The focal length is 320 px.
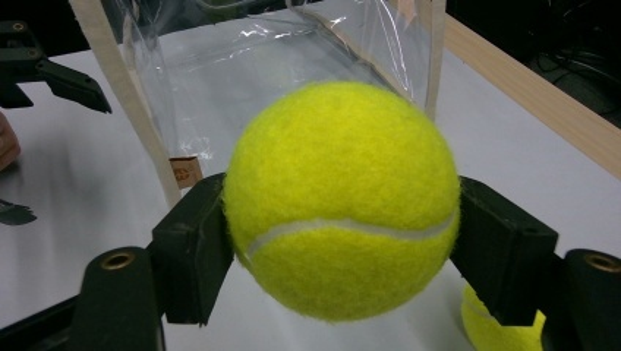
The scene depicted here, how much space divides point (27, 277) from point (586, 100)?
5.767ft

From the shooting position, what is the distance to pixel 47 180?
260 millimetres

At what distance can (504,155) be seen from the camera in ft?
0.949

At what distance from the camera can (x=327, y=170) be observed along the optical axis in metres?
0.062

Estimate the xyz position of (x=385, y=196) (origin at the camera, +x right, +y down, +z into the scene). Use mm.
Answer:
(15, 4, 62)

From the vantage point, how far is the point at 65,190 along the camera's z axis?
25.5cm

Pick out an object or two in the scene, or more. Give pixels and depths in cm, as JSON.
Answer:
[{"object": "tennis ball", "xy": [340, 201], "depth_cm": 6.1}]

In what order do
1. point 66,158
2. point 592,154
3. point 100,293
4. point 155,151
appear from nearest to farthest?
point 100,293
point 155,151
point 66,158
point 592,154

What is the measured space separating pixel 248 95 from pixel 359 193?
293mm

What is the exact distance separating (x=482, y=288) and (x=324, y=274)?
0.042 meters

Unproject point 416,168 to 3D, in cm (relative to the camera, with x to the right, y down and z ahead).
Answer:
(2.2, -0.1, 6.5)

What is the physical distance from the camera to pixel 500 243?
0.071 meters

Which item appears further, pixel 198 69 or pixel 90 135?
pixel 198 69

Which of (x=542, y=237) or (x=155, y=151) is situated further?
(x=155, y=151)

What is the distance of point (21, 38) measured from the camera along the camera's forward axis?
0.196 metres

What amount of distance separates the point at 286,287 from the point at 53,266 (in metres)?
0.230

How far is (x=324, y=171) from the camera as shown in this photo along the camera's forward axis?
62 mm

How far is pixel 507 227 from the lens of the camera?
0.069 meters
